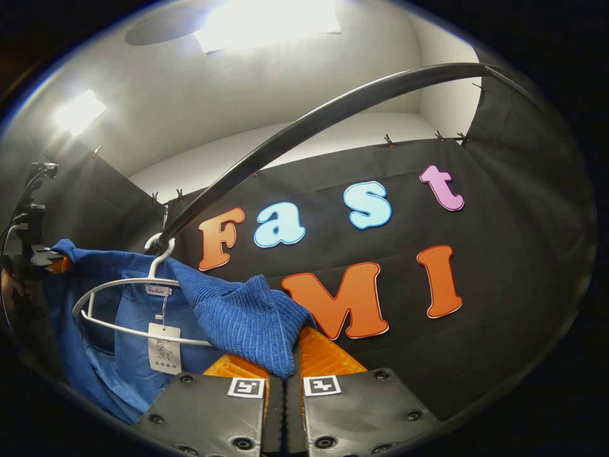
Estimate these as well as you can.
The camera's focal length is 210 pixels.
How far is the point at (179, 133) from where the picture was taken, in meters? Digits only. 1.80
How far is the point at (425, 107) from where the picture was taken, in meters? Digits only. 1.80
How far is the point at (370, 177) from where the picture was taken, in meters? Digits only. 0.92
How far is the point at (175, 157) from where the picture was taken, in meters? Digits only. 2.09
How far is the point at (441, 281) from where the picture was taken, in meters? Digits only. 0.62
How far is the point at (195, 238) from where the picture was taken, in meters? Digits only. 0.99
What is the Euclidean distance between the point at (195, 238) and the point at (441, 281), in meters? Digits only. 1.19
